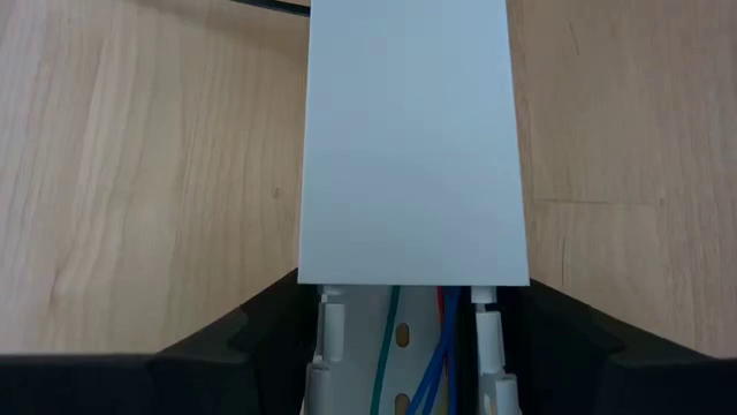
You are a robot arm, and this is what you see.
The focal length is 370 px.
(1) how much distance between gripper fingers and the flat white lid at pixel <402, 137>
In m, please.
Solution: 0.044 m.
